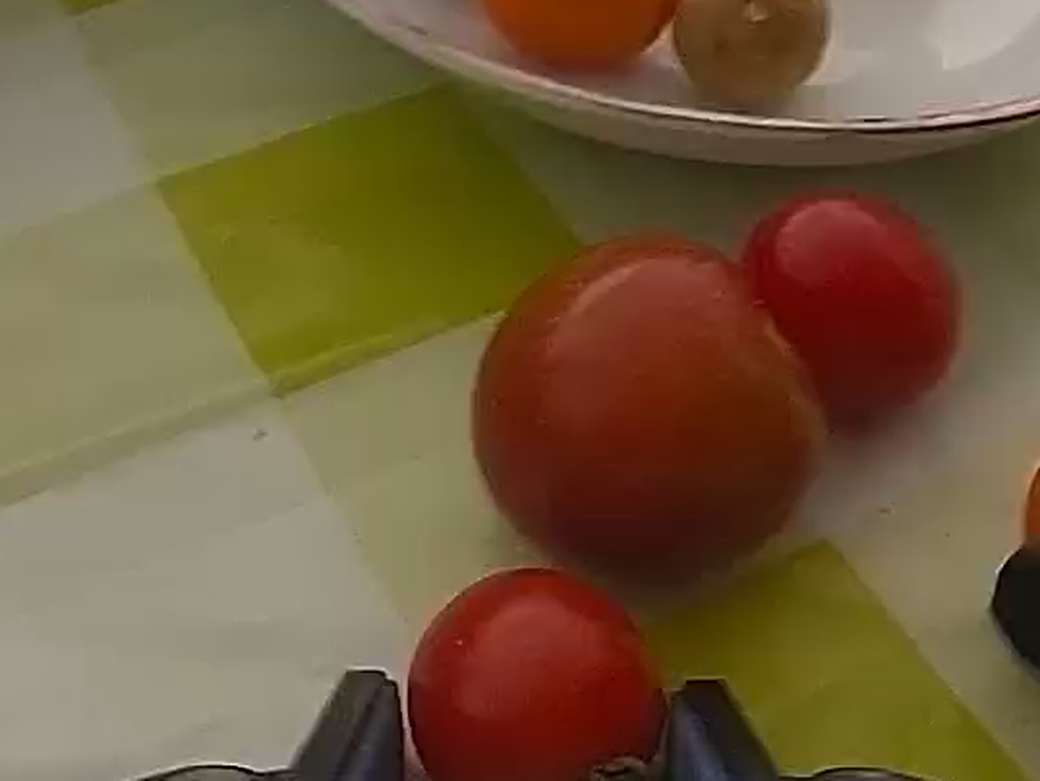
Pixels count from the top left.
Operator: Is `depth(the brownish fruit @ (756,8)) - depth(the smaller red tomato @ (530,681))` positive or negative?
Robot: positive
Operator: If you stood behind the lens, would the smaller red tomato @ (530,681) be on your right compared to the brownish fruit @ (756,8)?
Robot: no
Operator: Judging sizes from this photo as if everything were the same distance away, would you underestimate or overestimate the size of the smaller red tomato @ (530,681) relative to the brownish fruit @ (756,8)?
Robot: overestimate
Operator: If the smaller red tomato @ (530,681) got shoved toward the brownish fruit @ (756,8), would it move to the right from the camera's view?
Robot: yes
